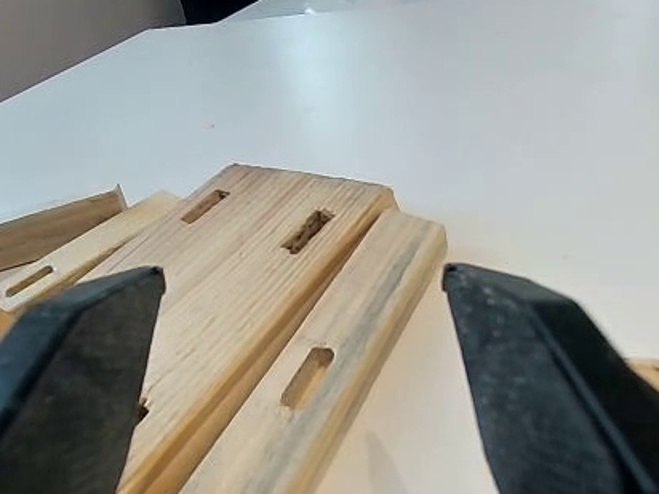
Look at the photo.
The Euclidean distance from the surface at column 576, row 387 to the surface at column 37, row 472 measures 6.8cm.
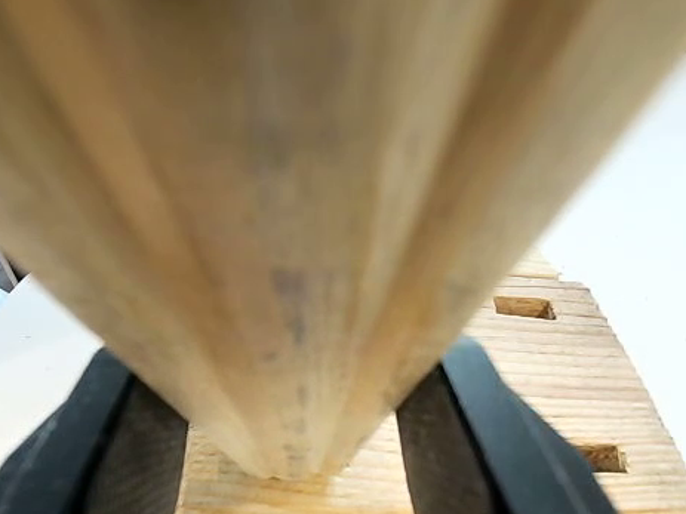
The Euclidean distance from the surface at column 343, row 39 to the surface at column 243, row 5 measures 0.8cm.
